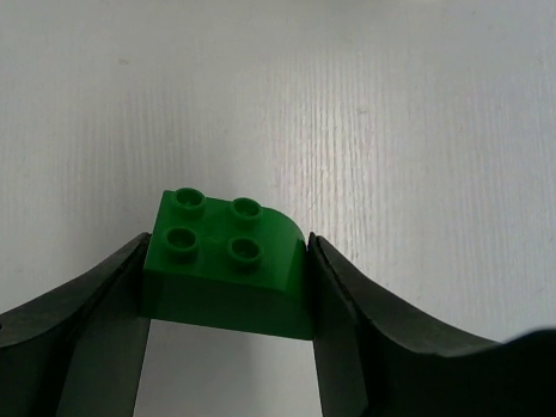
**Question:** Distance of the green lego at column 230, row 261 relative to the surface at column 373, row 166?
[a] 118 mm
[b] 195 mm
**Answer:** [b] 195 mm

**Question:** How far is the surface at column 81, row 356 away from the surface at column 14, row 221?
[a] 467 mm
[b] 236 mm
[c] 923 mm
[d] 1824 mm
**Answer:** [b] 236 mm

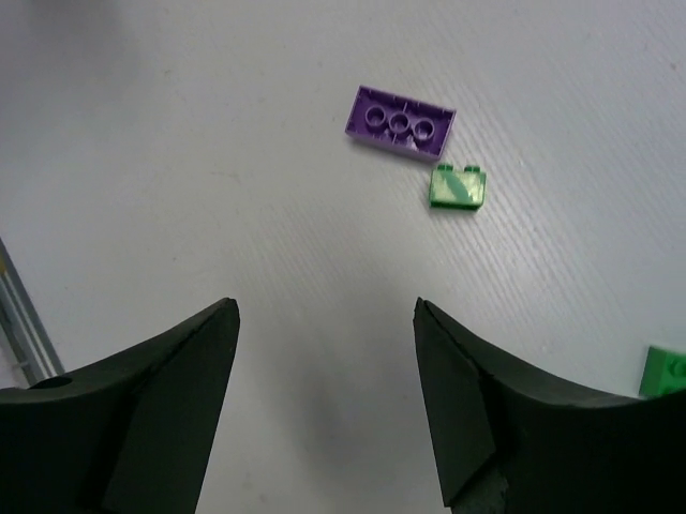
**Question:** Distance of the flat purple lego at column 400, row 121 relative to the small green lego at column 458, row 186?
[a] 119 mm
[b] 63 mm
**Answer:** [b] 63 mm

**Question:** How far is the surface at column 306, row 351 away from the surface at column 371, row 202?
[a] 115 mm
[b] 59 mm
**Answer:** [a] 115 mm

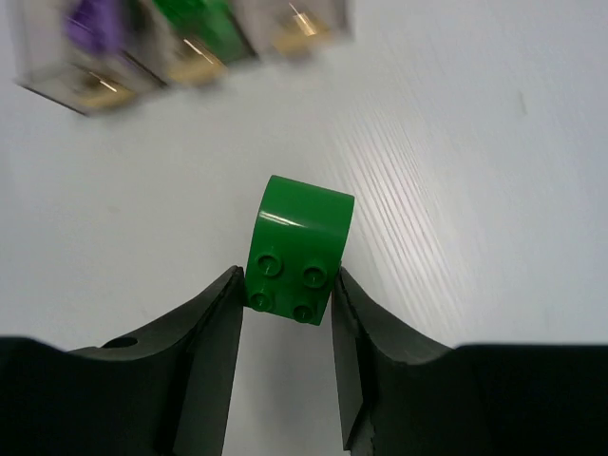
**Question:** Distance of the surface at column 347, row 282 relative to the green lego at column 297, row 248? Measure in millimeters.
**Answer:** 20 mm

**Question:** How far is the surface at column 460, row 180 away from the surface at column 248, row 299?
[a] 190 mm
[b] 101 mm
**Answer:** [a] 190 mm

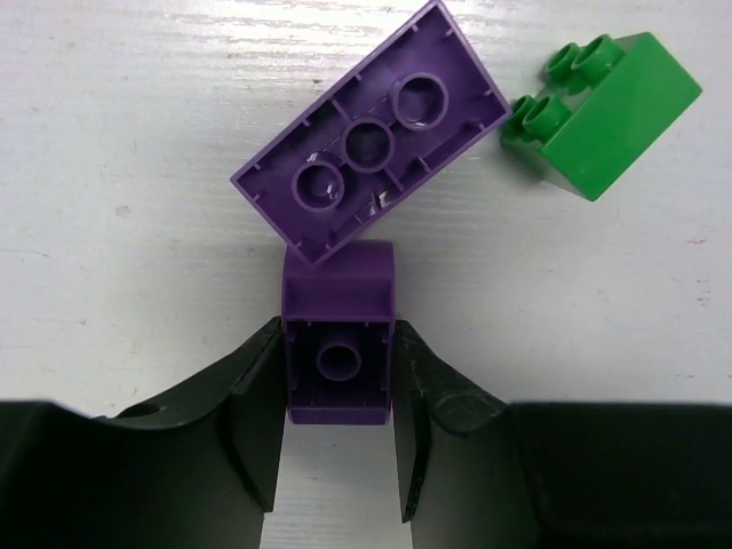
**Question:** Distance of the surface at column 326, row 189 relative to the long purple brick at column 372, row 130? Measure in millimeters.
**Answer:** 19 mm

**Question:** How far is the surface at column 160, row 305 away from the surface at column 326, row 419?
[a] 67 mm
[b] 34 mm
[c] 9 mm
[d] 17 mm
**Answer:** [a] 67 mm

